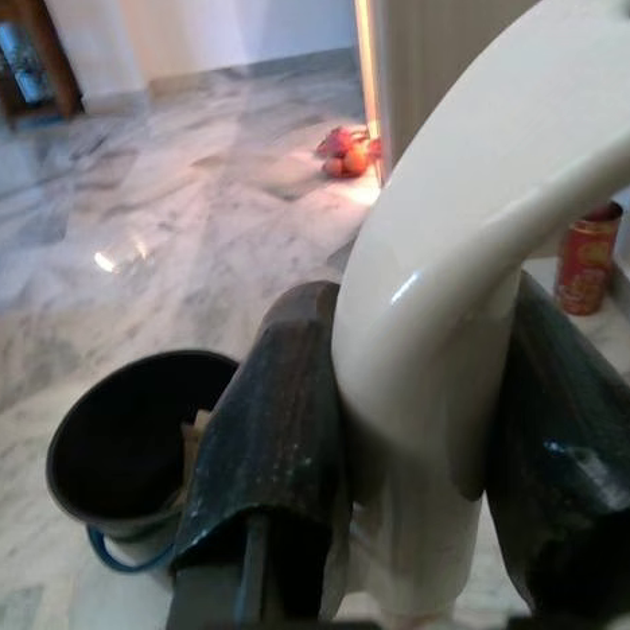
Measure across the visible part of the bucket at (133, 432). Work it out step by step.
Actual size: about 27.4 cm
Edge pixels: (93, 547), (161, 354)
Apparent size = sqrt((161 - 93)^2 + (547 - 354)^2) = 205 px
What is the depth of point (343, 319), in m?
0.064
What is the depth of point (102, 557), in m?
0.696
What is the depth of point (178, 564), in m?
0.063
